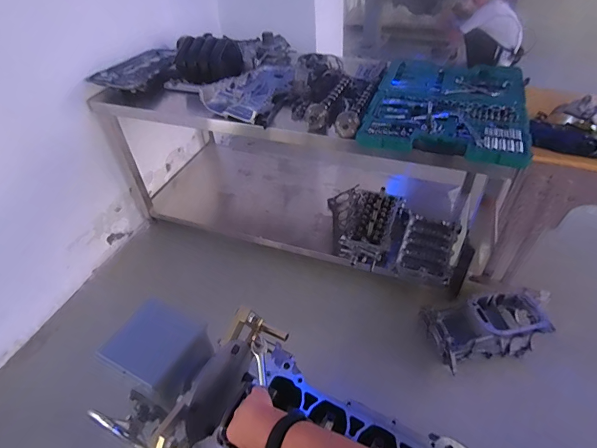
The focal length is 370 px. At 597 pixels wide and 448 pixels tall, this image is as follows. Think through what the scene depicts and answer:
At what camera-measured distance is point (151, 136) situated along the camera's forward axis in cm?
206.1

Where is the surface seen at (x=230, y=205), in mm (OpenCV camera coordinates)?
(-399, -110, 2191)

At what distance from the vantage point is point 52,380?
1661mm

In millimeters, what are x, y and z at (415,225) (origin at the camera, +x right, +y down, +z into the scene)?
(566, 6, 1805)

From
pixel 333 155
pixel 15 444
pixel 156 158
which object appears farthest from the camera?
pixel 333 155

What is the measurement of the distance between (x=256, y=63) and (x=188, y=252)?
3.223 feet

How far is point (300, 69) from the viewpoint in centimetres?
157.3

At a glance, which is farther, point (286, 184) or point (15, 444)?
point (286, 184)

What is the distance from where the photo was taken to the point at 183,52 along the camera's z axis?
165.7 cm

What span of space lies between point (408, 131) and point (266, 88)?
0.646 metres

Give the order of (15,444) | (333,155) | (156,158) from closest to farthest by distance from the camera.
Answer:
(15,444)
(156,158)
(333,155)

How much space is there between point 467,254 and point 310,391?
1.051 metres

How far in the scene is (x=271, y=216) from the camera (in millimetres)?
2043

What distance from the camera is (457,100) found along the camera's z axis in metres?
1.381

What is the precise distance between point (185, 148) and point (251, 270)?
91.6 cm

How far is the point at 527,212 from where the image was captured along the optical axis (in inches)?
54.09

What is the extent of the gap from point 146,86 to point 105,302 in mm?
1045

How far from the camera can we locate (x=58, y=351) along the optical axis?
66.92 inches

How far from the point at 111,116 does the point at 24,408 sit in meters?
1.307

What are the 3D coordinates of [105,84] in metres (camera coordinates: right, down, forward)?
(-0.817, -0.591, 1.595)

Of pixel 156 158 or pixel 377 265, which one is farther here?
pixel 156 158

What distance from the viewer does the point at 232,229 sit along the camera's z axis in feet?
6.825

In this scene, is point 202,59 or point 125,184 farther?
point 125,184
